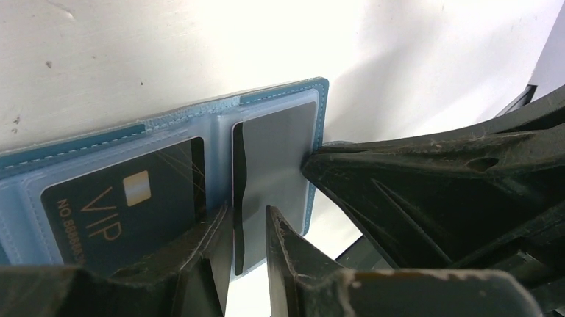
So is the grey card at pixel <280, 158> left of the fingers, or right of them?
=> Right.
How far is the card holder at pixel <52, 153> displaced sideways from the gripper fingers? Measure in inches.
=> 2.1 in to the left.
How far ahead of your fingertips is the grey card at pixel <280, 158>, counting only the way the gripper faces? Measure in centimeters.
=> 2.4 cm.
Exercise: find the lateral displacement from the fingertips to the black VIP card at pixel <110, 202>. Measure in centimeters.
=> 4.3 cm to the left.
